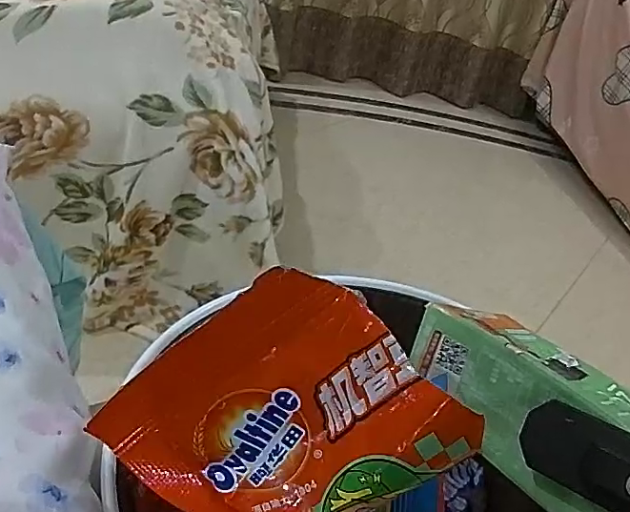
Okay, point <241, 155> versus point <507, 377>: which one's closer to the camera? Reply in plain English.
Point <507, 377> is closer.
Which is more close to camera, point <434, 265> or point <203, 42>? Reply in plain English.
It looks like point <203, 42> is nearer.
In this image, which is closer: point <537, 308> or point <133, 196>? Reply in plain English.
I'd say point <133, 196>.
What's the 3D distance point <507, 377> to point <241, 155>? (Unit: metres) Reply in plain English.
Somewhere around 0.648m.
What's the distance from my viewpoint to point <614, 316>? (Unit: metres) Reply in plain English.
About 1.178m from the camera.
Give me the direct distance from point <203, 42> to point <537, 308>. (Unit: metres) Reply in plain English.
Around 0.789m, point to point.
